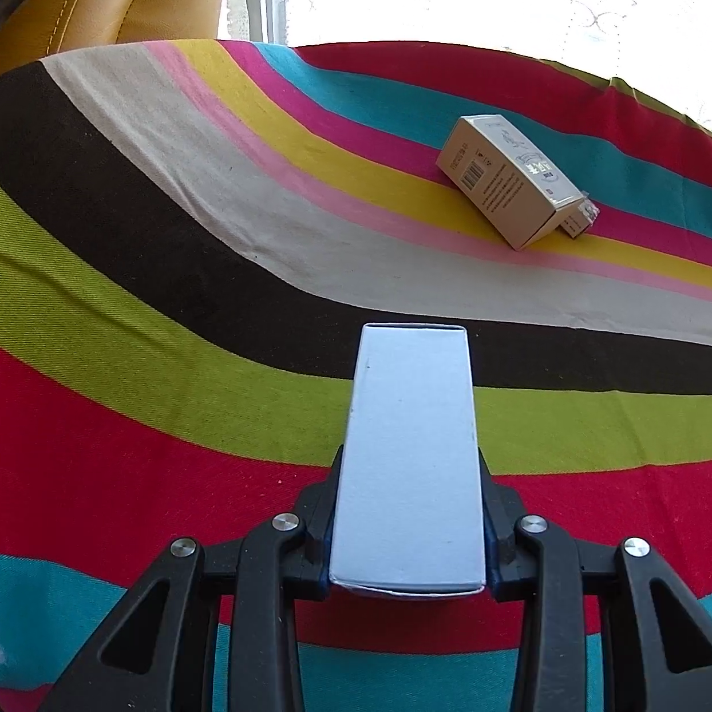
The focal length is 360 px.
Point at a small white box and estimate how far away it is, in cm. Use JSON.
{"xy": [408, 514], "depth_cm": 7.7}
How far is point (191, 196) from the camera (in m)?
0.116
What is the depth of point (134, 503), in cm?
9.2
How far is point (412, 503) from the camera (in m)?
0.079
